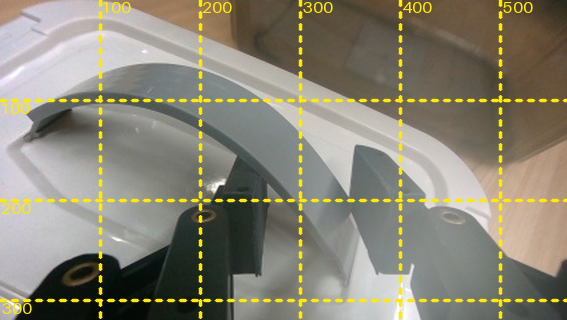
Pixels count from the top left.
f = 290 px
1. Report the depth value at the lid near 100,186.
That's 125 millimeters.
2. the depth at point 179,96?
Around 82 millimeters.
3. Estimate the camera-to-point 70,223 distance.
109 millimeters from the camera.
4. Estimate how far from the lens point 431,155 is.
Around 166 millimeters.
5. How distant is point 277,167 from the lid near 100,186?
The distance is about 88 millimeters.
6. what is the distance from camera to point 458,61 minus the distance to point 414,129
By about 57 millimeters.
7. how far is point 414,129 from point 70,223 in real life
I get 174 millimeters.
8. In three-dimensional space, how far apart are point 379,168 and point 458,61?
About 194 millimeters apart.
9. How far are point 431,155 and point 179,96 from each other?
Somewhere around 143 millimeters.
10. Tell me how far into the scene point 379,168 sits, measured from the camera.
Somewhere near 90 millimeters.
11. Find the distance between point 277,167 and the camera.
The depth is 85 millimeters.
